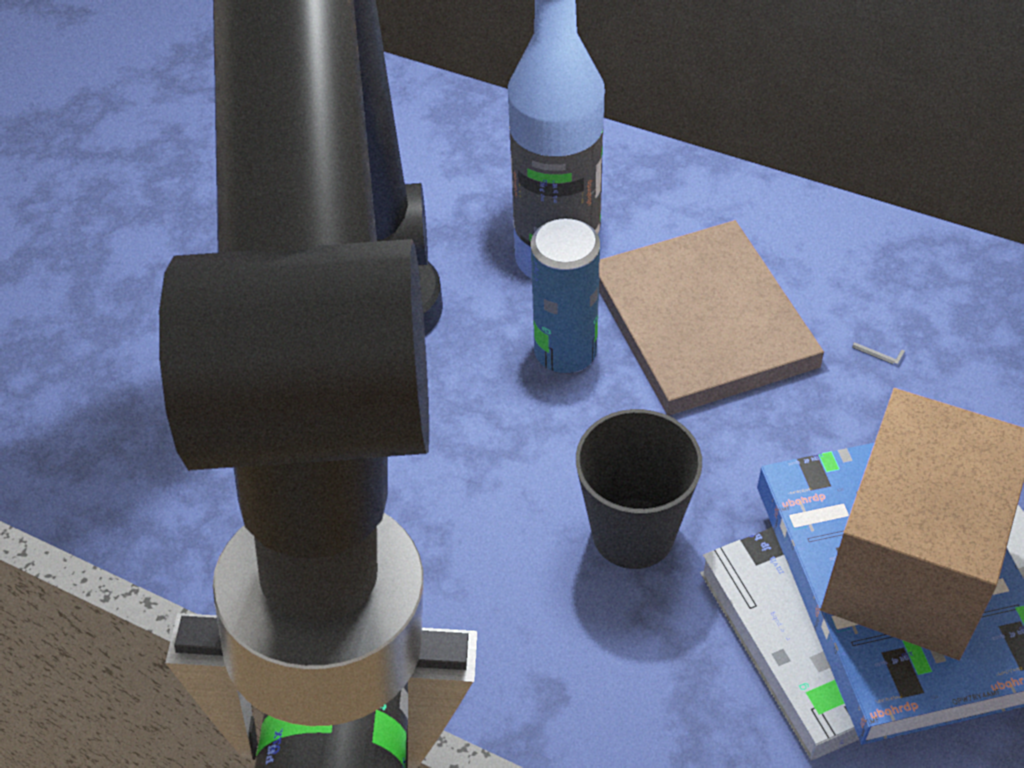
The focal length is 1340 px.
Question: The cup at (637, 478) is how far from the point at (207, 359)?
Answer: Around 66.4 centimetres.

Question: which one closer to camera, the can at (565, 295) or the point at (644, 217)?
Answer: The can at (565, 295).

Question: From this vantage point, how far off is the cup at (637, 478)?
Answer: Around 101.1 centimetres.

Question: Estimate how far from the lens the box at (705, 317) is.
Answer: Around 111.7 centimetres.

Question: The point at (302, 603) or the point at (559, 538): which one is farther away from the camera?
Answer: The point at (559, 538).

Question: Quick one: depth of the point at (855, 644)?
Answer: Around 89.0 centimetres.

